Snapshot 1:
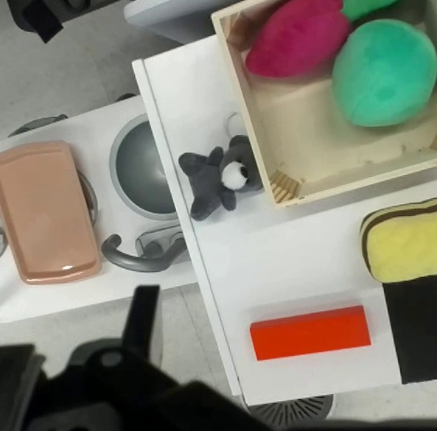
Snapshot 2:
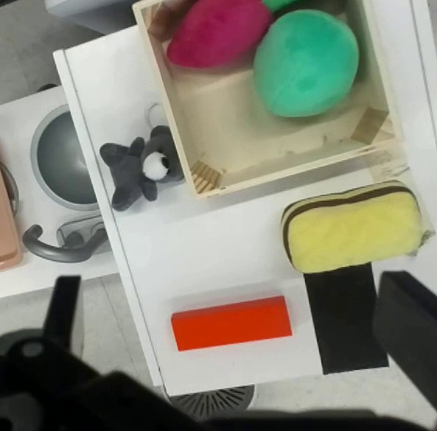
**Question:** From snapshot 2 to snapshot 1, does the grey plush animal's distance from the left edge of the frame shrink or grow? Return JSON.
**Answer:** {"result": "grow"}

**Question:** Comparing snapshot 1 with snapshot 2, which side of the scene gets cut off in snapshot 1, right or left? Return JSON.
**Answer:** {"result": "right"}

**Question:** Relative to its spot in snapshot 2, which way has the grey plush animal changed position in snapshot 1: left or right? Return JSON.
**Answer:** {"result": "right"}

